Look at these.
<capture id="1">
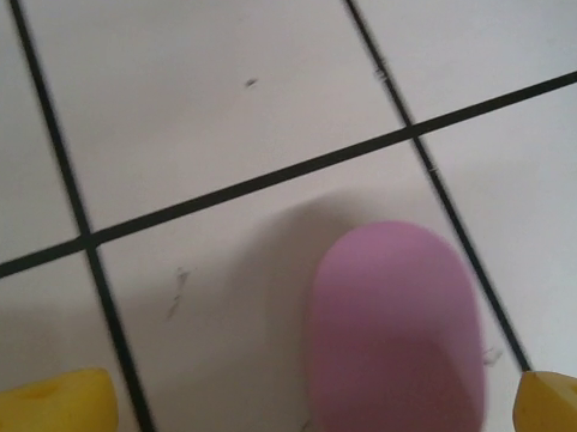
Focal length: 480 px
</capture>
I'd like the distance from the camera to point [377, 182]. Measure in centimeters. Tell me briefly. The camera sees point [377, 182] at a depth of 14.1 centimeters.
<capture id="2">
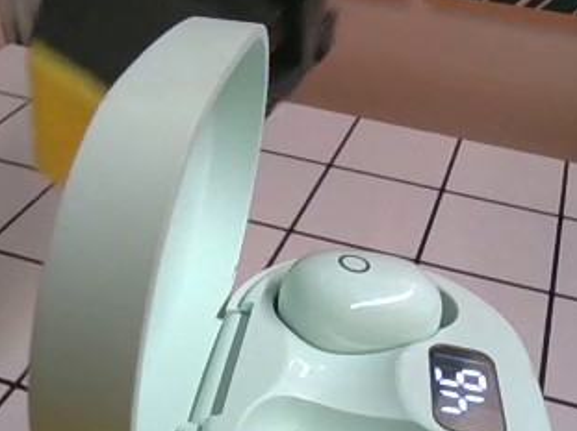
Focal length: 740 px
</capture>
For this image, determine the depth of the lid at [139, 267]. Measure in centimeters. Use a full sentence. Measured from the camera, the lid at [139, 267] is 5.6 centimeters away.
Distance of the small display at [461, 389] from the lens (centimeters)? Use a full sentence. Relative to the camera, the small display at [461, 389] sits at a depth of 8.3 centimeters.
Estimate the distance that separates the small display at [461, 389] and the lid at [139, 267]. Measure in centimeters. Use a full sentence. The lid at [139, 267] lies at a distance from the small display at [461, 389] of about 4.4 centimeters.
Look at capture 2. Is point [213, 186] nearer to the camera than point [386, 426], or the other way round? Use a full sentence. Of point [213, 186] and point [386, 426], the one nearer the lens is point [386, 426].
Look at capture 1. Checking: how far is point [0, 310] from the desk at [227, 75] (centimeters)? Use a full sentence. The 3D distance between point [0, 310] and the desk at [227, 75] comes to 8.9 centimeters.
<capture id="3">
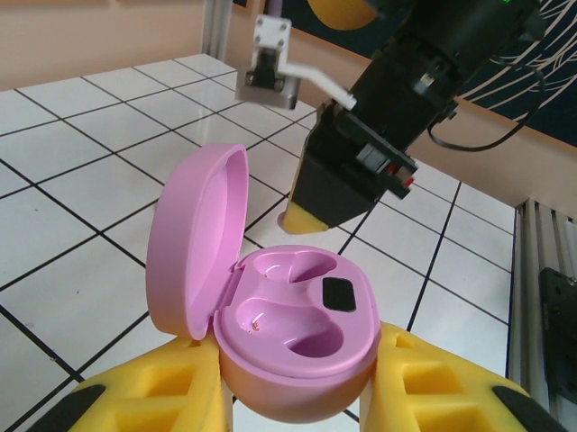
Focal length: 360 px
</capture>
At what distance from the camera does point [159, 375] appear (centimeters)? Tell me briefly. From the lens, point [159, 375] is about 6.9 centimeters away.
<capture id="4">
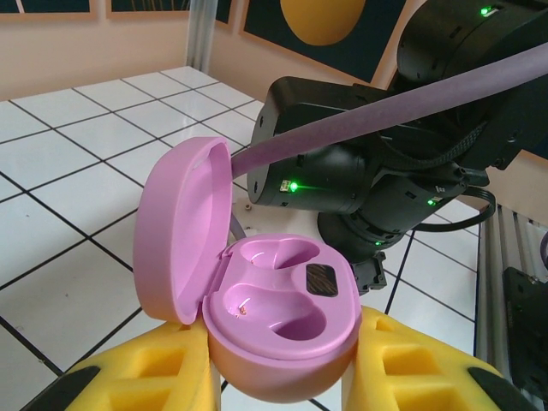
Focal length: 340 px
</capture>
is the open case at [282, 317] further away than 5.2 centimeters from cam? yes
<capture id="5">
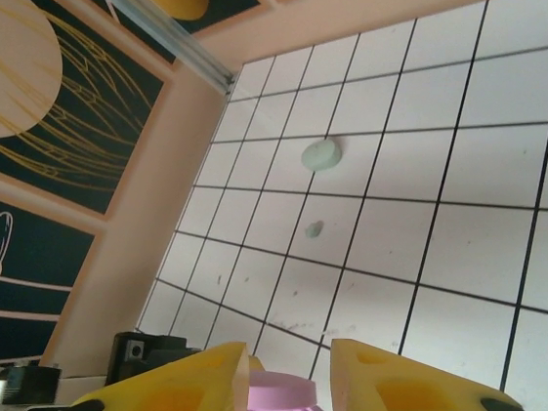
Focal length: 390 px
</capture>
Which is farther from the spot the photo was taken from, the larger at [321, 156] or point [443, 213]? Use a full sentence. Ranking the larger at [321, 156] and point [443, 213] by depth, the farther comes out as the larger at [321, 156].
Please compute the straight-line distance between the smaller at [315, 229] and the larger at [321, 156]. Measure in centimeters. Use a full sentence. As the crow flies, the smaller at [315, 229] to the larger at [321, 156] is 10.8 centimeters.
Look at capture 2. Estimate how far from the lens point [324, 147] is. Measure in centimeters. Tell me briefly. Looking through the camera, point [324, 147] is about 66.8 centimeters away.
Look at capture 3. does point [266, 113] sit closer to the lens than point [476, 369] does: no
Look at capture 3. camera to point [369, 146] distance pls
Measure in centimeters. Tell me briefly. The distance from the camera to point [369, 146] is 20.7 centimeters.
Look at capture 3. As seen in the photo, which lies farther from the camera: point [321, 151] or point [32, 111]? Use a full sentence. Ranking point [321, 151] and point [32, 111] by depth, the farther comes out as point [32, 111].
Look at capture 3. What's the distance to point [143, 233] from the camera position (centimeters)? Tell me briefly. The z-distance from the camera to point [143, 233] is 36.1 centimeters.
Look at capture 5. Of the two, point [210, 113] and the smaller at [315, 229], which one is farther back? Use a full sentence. Of point [210, 113] and the smaller at [315, 229], the more remote from the camera is point [210, 113].
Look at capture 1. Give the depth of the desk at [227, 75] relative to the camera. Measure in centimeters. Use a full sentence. The desk at [227, 75] has a depth from the camera of 14.6 centimeters.
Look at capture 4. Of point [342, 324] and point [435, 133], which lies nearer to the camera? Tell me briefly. Depth-wise, of point [342, 324] and point [435, 133], the nearer is point [342, 324].
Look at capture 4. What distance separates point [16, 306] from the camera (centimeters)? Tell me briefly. Point [16, 306] sits 27.7 centimeters from the camera.
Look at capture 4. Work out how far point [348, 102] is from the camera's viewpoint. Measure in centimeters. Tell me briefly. The distance from the camera to point [348, 102] is 17.2 centimeters.
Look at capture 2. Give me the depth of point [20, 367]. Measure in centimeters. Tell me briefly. Point [20, 367] is at a depth of 45.5 centimeters.
